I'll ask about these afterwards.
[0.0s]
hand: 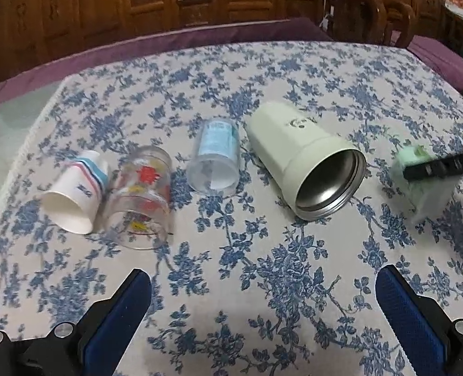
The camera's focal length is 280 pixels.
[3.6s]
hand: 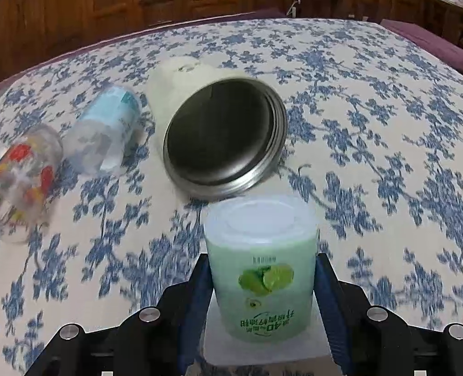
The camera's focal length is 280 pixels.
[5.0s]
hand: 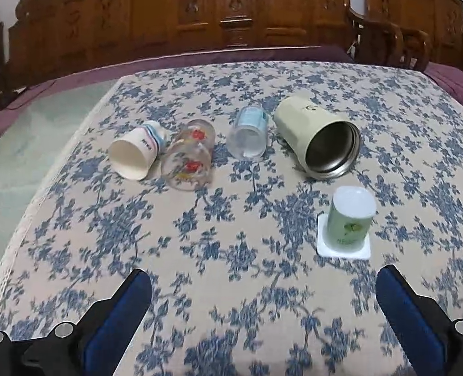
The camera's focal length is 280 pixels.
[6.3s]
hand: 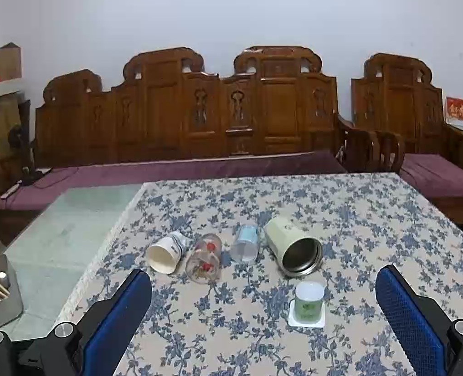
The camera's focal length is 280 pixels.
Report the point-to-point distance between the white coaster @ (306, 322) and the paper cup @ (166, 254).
30.6 centimeters.
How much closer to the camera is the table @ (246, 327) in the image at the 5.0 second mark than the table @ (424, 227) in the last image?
39.4 centimeters.
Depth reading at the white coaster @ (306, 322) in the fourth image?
42.6 centimeters.
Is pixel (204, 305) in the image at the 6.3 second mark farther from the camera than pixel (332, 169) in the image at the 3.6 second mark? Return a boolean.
True
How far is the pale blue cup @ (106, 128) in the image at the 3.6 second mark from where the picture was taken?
21.6 centimeters.
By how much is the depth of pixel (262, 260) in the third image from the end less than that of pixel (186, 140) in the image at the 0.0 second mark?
30.1 centimeters.
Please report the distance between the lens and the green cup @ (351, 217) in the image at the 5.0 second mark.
25.3 centimeters.
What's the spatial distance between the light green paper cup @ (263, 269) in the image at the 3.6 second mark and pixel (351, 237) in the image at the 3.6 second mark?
10.7 centimeters.
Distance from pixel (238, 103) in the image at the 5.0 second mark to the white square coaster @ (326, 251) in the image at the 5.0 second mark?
38.5 centimeters.
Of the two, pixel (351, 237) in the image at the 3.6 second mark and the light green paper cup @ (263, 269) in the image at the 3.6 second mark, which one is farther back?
Pixel (351, 237) in the image at the 3.6 second mark.
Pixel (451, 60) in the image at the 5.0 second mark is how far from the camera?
117.6 centimeters.
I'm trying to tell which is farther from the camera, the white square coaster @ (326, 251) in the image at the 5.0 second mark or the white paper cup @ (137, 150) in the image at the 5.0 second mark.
The white paper cup.
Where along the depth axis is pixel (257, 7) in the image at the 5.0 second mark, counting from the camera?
120.8 centimeters.
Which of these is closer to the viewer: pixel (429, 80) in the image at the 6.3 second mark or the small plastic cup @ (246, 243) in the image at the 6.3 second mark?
The small plastic cup @ (246, 243) in the image at the 6.3 second mark.
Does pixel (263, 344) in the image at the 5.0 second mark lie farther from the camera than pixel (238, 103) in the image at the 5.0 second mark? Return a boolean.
False
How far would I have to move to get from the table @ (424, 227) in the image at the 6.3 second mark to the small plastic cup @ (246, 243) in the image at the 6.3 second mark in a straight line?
50.6 centimeters.
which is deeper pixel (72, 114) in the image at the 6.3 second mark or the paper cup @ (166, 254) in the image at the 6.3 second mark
Pixel (72, 114) in the image at the 6.3 second mark.
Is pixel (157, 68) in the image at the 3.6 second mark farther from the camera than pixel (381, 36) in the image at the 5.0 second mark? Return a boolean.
False
